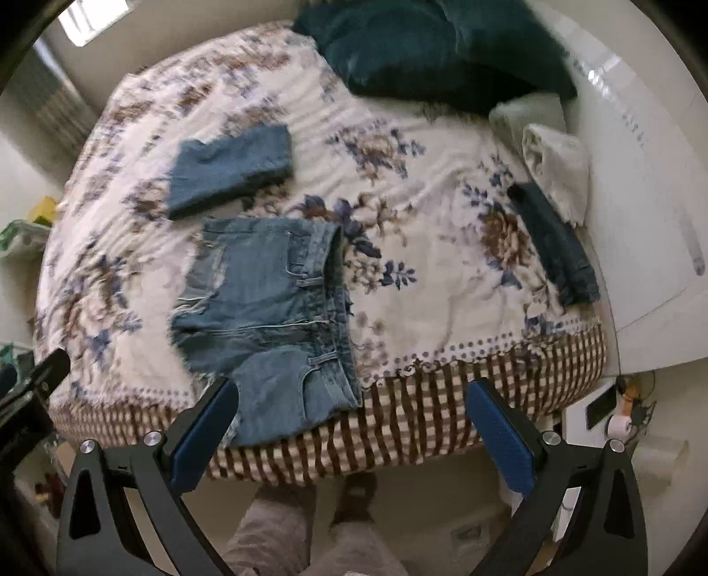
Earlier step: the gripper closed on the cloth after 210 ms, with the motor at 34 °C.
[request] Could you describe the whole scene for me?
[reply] A bed covered in a cream floral fabric with a brown checked border fills most of the view, with denim shorts and a folded piece of blue cloth lying on it. A dark green bundle sits at the far end, and more folded cloth lies along the right side. Two black gripper fingers with blue pads reach in from the bottom, and someone's legs can be seen standing beside the bed.
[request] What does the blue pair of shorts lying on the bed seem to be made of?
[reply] They seem to be made of denim.
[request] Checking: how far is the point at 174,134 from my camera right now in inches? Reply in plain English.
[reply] 23.5 inches.
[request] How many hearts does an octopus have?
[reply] An octopus has three hearts.
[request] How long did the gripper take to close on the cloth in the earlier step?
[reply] It took 210 ms to close on the cloth.
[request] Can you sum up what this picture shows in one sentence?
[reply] A wide-angle view from above shows a gripper's two blue-padded fingers in front of a bed with a floral cover, where denim clothing is laid out and a person's legs are visible below.
